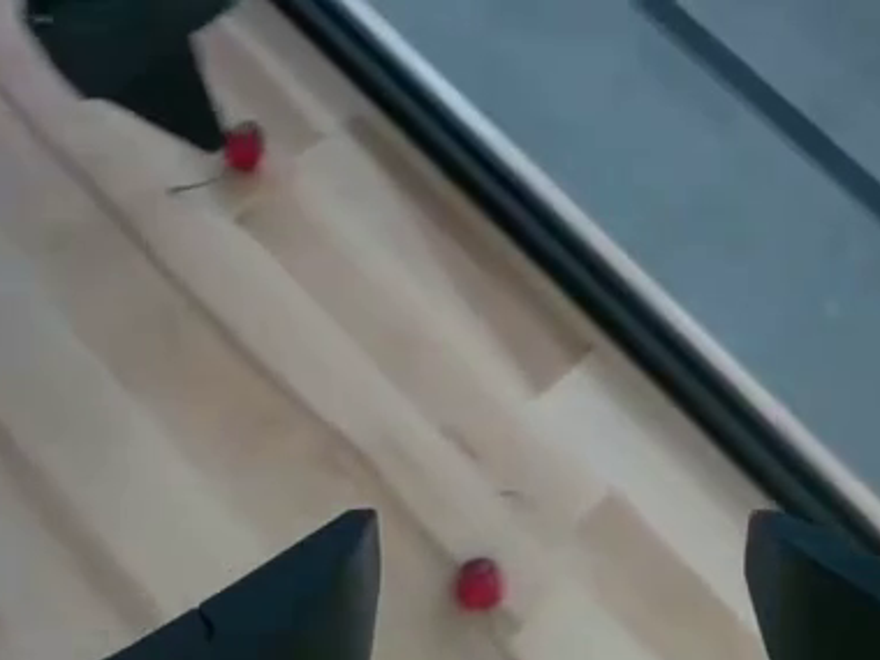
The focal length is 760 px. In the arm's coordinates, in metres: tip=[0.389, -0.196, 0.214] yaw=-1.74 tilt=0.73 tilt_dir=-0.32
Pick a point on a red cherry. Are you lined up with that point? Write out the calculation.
Red cherry: pixel (478, 580)
Going straight down, the gripper lands at: (468, 642)
Gap right in the picture ≈ 0.002 m
Gap up in the picture ≈ 0.024 m
Picture right, in the arm's axes = (cos(yaw), sin(yaw)) = (cos(-1.74), sin(-1.74)) = (-0.168, -0.986)
Picture up, in the arm's axes = (-sin(yaw), cos(yaw)) = (0.986, -0.168)
Move = gap right * picture right + gap up * picture up = 0.002 * (-0.168, -0.986) + 0.024 * (0.986, -0.168) = (0.023, -0.006) m
New position = tip + move = (0.389, -0.196) + (0.023, -0.006) = (0.412, -0.202) m
Length of the move = sqrt(0.023^2 + (-0.006)^2) = 0.024 m
Lined up (within 0.02 m)? 0.024 >= 0.02, so no
